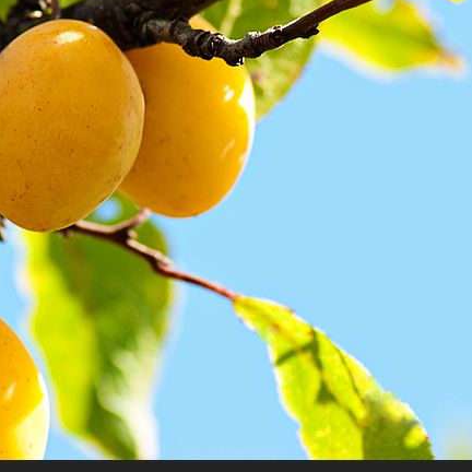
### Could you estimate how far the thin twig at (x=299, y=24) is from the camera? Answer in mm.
around 284mm

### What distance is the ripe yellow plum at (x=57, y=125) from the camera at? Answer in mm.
around 320mm

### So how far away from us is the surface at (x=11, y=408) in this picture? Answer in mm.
around 339mm

